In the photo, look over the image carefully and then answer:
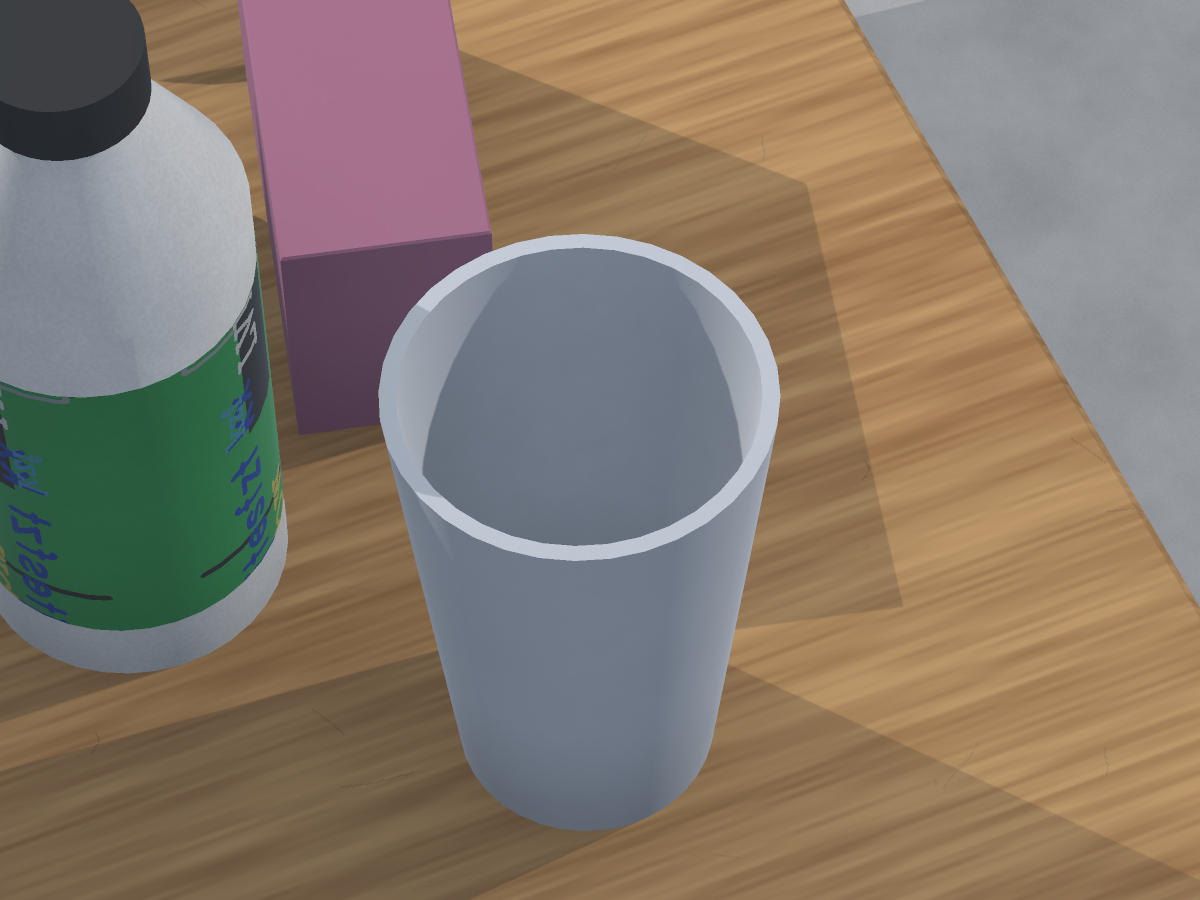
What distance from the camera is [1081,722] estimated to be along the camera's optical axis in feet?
2.97

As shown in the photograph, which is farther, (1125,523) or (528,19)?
(528,19)

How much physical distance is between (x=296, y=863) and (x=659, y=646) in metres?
0.10

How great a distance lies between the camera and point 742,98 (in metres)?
0.99

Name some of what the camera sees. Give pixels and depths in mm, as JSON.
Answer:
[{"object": "cup", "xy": [580, 451], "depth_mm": 879}]

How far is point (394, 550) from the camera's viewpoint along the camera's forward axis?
92.9 cm

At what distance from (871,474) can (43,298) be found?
18.9 centimetres

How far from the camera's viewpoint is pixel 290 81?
3.025 feet

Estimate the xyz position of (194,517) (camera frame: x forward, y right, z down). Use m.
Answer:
(0.879, -0.074, 0.012)

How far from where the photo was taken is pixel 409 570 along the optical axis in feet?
3.04

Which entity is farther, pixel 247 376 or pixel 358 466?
pixel 358 466

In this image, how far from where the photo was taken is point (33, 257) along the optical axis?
0.82 meters

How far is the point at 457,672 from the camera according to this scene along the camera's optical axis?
86.1 cm

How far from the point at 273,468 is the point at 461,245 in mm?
54

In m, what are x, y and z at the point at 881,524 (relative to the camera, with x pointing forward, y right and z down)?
(0.931, 0.054, 0.014)

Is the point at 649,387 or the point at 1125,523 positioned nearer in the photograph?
the point at 649,387

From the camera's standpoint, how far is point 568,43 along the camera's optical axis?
3.283 feet

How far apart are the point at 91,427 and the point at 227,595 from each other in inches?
2.70
